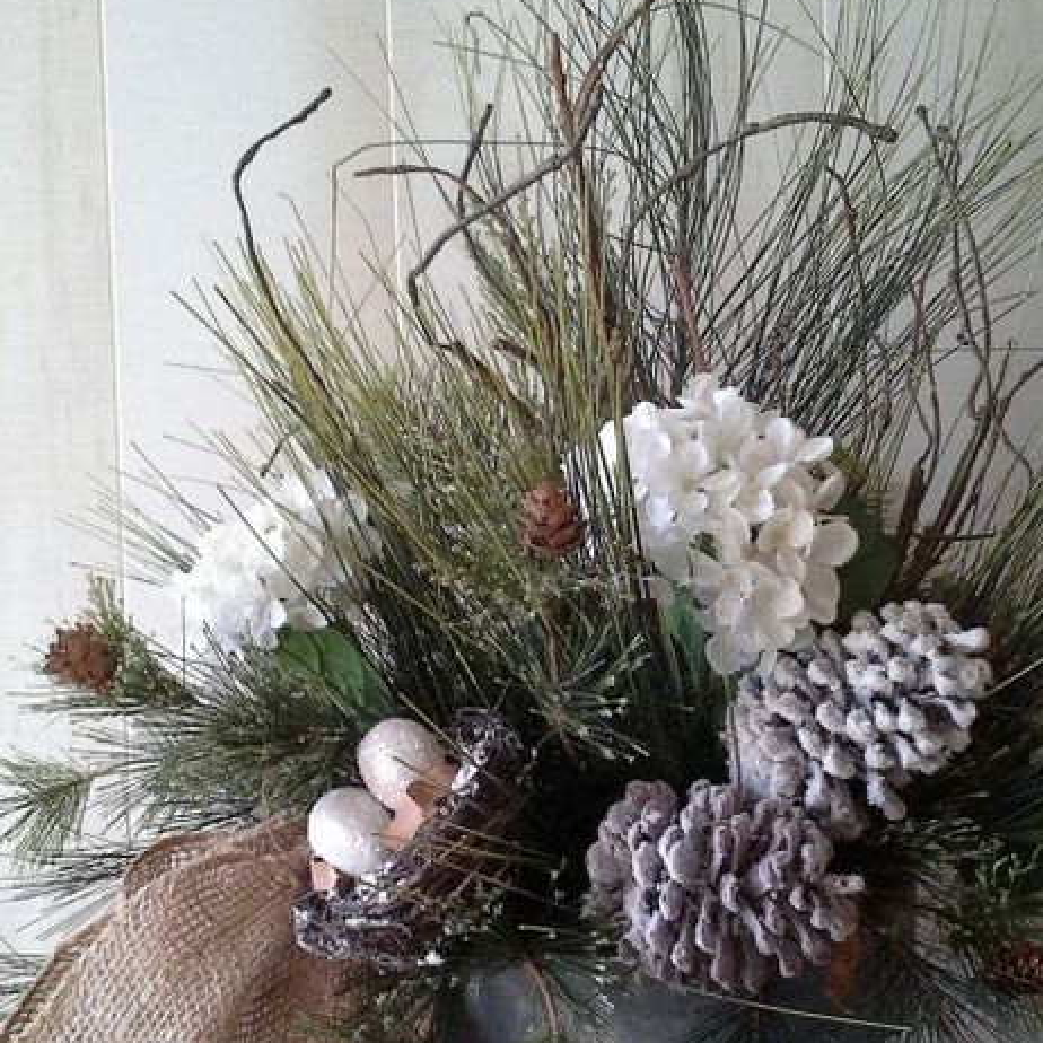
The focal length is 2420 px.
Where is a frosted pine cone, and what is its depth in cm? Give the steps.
Pixel: (719, 886)
Edges: (590, 852), (854, 924)
Apparent size = √((854 − 590)² + (924 − 852)²) = 274 px
Actual size ≈ 9.0 cm
Distance from the camera = focal length × actual size / apparent size = 2420 × 9.0 / 274 = 79.5 cm
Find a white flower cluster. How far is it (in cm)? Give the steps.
Pixel: (739, 518)
Edges: (680, 400), (800, 646)
Apparent size = √((800 − 680)² + (646 − 400)²) = 274 px
Actual size ≈ 9.3 cm
Distance from the camera = focal length × actual size / apparent size = 2420 × 9.3 / 274 = 82.1 cm
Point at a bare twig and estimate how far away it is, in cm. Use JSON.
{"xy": [579, 141], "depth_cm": 80.3}
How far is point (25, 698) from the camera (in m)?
1.18
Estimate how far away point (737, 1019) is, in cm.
85.4
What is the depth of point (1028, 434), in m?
1.15
